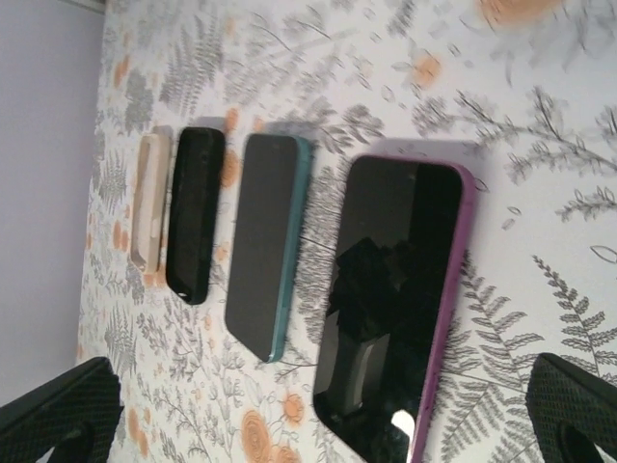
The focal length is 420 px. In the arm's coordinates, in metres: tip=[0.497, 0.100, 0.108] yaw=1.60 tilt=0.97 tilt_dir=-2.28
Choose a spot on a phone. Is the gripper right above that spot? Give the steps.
Phone: pixel (276, 153)
Where the gripper would land: (512, 347)
Error right in the image ≈ -0.134 m
Error up in the image ≈ 0.110 m
Image right, in the arm's axes = (cos(yaw), sin(yaw)) = (cos(1.60), sin(1.60)) = (-0.029, 1.000)
Image up, in the arm's axes = (-sin(yaw), cos(yaw)) = (-1.000, -0.029)
Move = error right * image right + error up * image up = -0.134 * (-0.029, 1.000) + 0.110 * (-1.000, -0.029) = (-0.106, -0.137) m
Target = tip + move = (0.497, 0.100) + (-0.106, -0.137) = (0.391, -0.037) m
Length of the move = sqrt((-0.106)^2 + (-0.137)^2) = 0.173 m
Lined up (within 0.02 m)? 0.173 >= 0.02, so no
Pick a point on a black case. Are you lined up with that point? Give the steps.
Black case: pixel (201, 142)
Where the gripper would land: (512, 347)
Error right in the image ≈ -0.255 m
Error up in the image ≈ 0.154 m
Image right, in the arm's axes = (cos(yaw), sin(yaw)) = (cos(1.60), sin(1.60)) = (-0.029, 1.000)
Image up, in the arm's axes = (-sin(yaw), cos(yaw)) = (-1.000, -0.029)
Move = error right * image right + error up * image up = -0.255 * (-0.029, 1.000) + 0.154 * (-1.000, -0.029) = (-0.147, -0.259) m
Target = tip + move = (0.497, 0.100) + (-0.147, -0.259) = (0.350, -0.159) m
Length of the move = sqrt((-0.147)^2 + (-0.259)^2) = 0.298 m
Lined up (within 0.02 m)? 0.298 >= 0.02, so no
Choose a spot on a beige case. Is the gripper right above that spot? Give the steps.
Beige case: pixel (153, 149)
Where the gripper would land: (512, 347)
Error right in the image ≈ -0.382 m
Error up in the image ≈ 0.184 m
Image right, in the arm's axes = (cos(yaw), sin(yaw)) = (cos(1.60), sin(1.60)) = (-0.029, 1.000)
Image up, in the arm's axes = (-sin(yaw), cos(yaw)) = (-1.000, -0.029)
Move = error right * image right + error up * image up = -0.382 * (-0.029, 1.000) + 0.184 * (-1.000, -0.029) = (-0.173, -0.387) m
Target = tip + move = (0.497, 0.100) + (-0.173, -0.387) = (0.324, -0.287) m
Length of the move = sqrt((-0.173)^2 + (-0.387)^2) = 0.424 m
Lined up (within 0.02 m)? 0.424 >= 0.02, so no
